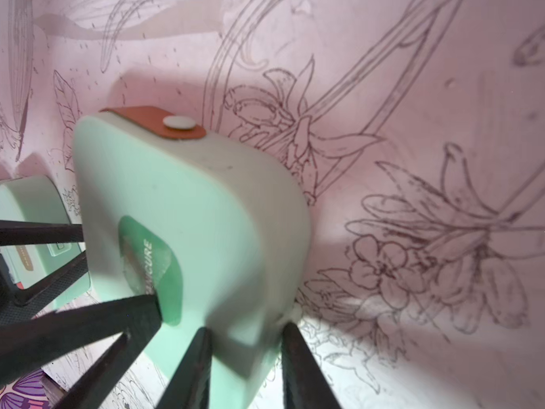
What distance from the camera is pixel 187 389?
0.067m

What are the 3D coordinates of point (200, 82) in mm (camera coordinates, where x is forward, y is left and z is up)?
(97, 28, 44)

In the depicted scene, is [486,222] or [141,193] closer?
[486,222]

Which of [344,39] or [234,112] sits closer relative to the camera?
[344,39]

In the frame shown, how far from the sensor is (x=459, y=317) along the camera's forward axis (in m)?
0.079

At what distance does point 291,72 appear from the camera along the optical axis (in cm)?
7.9

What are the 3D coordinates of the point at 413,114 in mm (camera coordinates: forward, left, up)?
(68, -34, 21)

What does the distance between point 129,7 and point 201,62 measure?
0.153ft

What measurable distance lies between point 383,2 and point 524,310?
0.249 ft

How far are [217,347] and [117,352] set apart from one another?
4.2 cm

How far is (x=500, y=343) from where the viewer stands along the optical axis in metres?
0.076

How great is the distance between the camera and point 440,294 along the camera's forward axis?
0.260 ft

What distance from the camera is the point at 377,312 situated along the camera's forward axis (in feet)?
0.298

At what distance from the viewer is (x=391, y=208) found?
0.078 meters

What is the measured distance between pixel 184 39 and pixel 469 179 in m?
0.099

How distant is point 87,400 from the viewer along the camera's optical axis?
93 mm

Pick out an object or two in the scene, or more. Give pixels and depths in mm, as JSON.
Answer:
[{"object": "brown strap", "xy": [156, 124], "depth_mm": 93}]

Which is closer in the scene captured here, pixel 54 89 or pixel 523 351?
pixel 523 351
